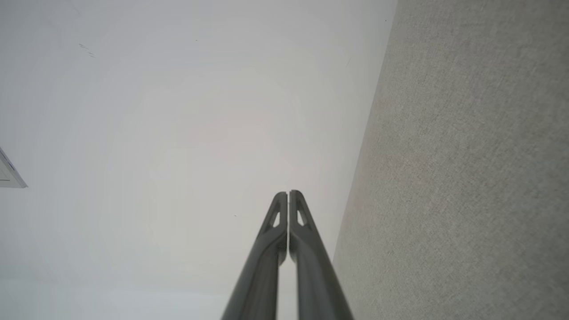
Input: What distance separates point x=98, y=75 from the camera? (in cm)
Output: 47.4 centimeters
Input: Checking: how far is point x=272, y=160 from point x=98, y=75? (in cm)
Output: 44.1 centimeters
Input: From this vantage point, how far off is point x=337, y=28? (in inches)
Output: 18.6 inches
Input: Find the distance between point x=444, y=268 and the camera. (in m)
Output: 0.183 meters
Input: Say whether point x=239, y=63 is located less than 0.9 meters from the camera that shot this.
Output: Yes
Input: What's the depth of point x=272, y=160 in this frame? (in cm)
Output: 59.1 centimeters
